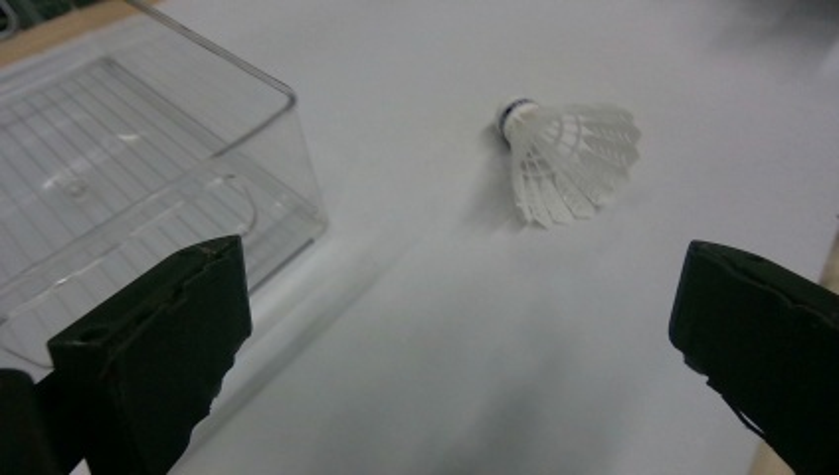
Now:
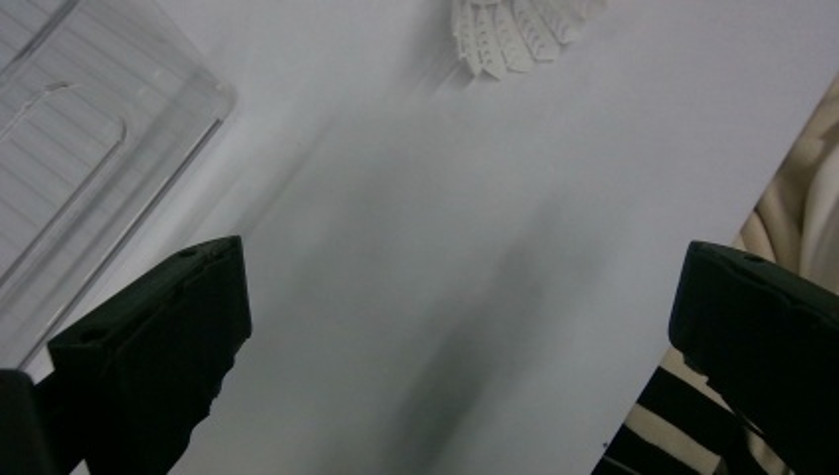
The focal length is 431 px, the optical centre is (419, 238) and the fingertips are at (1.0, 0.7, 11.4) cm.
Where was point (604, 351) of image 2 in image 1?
out of view
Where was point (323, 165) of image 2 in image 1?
[394, 282]
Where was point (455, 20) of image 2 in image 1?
[513, 179]
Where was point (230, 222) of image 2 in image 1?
[307, 321]
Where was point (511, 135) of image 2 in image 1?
[559, 271]
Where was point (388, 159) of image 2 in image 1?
[451, 282]
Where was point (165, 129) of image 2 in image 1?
[266, 242]
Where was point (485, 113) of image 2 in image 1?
[536, 253]
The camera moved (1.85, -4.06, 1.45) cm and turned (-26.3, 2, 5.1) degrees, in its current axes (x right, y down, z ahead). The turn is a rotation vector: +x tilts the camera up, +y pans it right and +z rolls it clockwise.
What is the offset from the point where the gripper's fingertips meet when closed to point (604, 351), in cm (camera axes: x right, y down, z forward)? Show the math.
In image 1: out of view, so can't triangulate
Depth by eye ≈ 16.2 cm
Right of the camera = (x - centre x) * depth / focal length = (604 - 419) * 16.2 / 431 = 7.0 cm
Down from the camera = (y - centre y) * depth / focal length = (351 - 238) * 16.2 / 431 = 4.2 cm
Offset = (right, down, depth) - fingertips = (7.0, 4.2, 16.2) - (1.0, 0.7, 11.4) = (6.0, 3.5, 4.8) cm
If I closed now, would that point be between the fingertips? no
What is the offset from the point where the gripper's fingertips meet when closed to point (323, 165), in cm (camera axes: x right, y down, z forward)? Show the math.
In image 1: (394, 282)
Lens distortion: small
Corrected for the turn = (394, 282) rotated by (26.3, -2, -5.1) degrees = (372, 80)
Parallax in y = 80 - 165 = -85 px
Pixels from centre = 80 - 238 = -158 px
Depth = (focal length * move down - pixels from centre * move ahead) / parallax = (431 * (-4.06) - (-158) * 1.45) / (-85) = (-1749.86 - (-229.1)) / (-85) = -1520.76 / (-85) = 17.9 cm
Right of the camera = (x - centre x) * depth / focal length = (323 - 419) * 17.9 / 431 = -4.0 cm
Down from the camera = (y - centre y) * depth / focal length = (165 - 238) * 17.9 / 431 = -3.0 cm
Offset = (right, down, depth) - fingertips = (-4.0, -3.0, 17.9) - (1.0, 0.7, 11.4) = (-5.0, -3.7, 6.5) cm
If I closed now, would that point be between the fingertips? no
